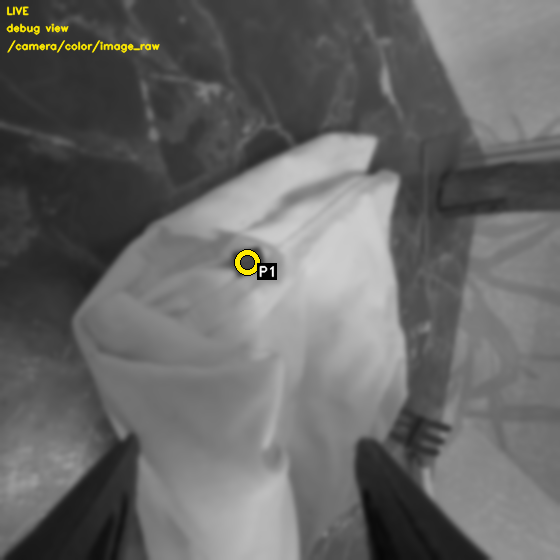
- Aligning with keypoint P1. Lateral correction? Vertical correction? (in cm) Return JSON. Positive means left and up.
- {"left_cm": -0.2, "up_cm": 0.6}
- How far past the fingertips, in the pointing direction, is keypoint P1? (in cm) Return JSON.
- {"answer_cm": 12.2}
